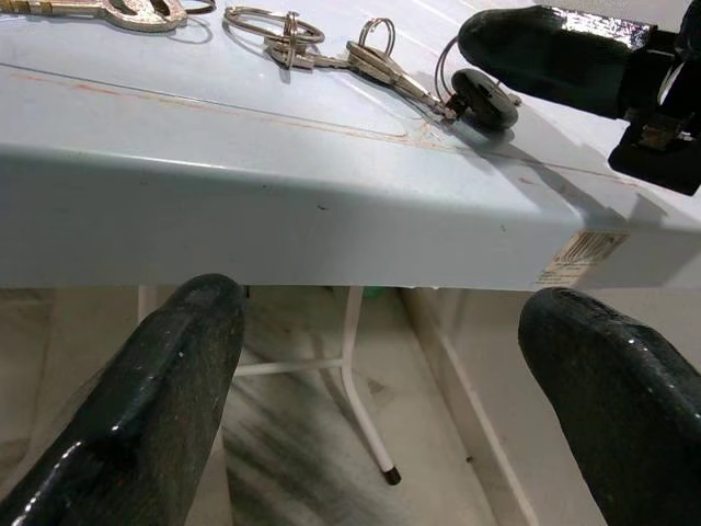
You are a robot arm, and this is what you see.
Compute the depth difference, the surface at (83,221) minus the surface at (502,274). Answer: -2.7 inches
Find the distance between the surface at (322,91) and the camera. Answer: 6.6 inches
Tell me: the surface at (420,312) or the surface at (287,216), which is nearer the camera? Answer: the surface at (287,216)
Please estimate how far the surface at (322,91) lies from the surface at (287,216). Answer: 2.6 inches
